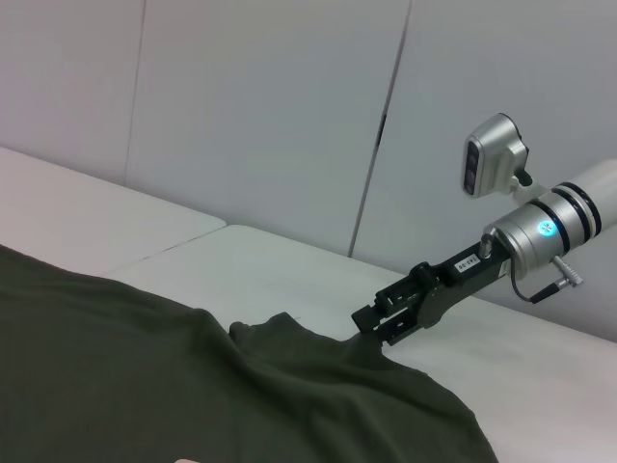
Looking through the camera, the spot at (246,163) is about 0.869 m away.
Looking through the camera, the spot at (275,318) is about 0.568 m away.
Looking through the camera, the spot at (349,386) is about 0.477 m away.
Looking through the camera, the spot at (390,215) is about 0.820 m away.
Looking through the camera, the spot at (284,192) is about 0.860 m away.
